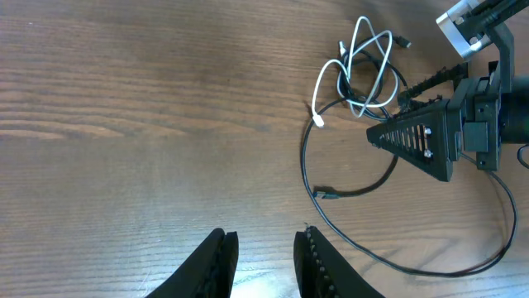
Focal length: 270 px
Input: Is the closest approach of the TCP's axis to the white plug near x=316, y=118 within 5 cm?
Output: no
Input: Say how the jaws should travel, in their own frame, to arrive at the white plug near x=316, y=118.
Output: 7.0 cm to the right, 5.5 cm down, 28.4 cm forward
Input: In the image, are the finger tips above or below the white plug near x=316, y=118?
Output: below
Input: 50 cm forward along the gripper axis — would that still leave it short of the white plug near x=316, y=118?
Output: no
